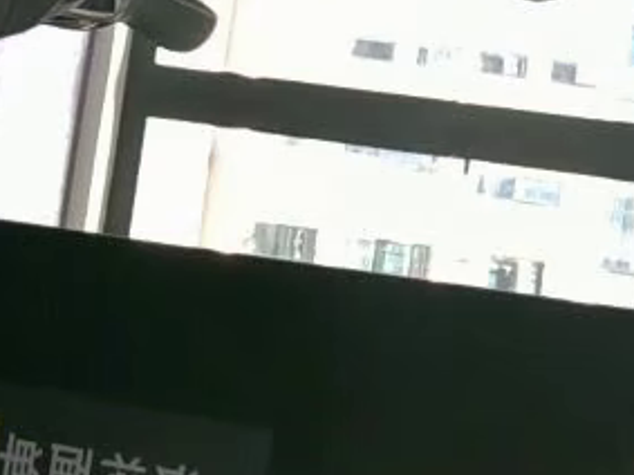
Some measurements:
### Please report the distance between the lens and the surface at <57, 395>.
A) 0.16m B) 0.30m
B)

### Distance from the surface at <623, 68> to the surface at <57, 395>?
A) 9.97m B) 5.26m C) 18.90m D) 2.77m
D)

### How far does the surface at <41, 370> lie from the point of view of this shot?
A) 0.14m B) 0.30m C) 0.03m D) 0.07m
B)

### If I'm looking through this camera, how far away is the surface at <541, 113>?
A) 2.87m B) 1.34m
A)

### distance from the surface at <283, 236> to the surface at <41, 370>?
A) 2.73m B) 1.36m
A)

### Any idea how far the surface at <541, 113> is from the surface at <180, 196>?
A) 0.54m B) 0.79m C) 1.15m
C)

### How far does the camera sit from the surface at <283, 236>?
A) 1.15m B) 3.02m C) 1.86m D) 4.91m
B)

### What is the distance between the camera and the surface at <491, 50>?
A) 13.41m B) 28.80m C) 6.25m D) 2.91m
D)

